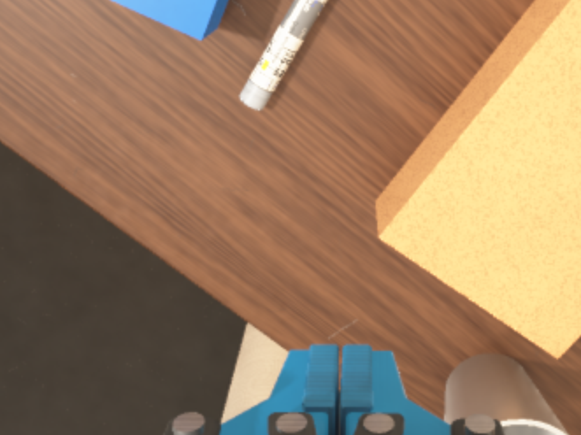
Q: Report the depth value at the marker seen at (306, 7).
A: 36.8 centimeters
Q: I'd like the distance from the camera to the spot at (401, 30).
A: 38.1 centimeters
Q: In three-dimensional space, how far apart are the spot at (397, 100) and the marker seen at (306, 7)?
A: 7.0 centimeters
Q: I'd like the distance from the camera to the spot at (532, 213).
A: 35.6 centimeters
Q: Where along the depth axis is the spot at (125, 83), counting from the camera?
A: 40.4 centimeters
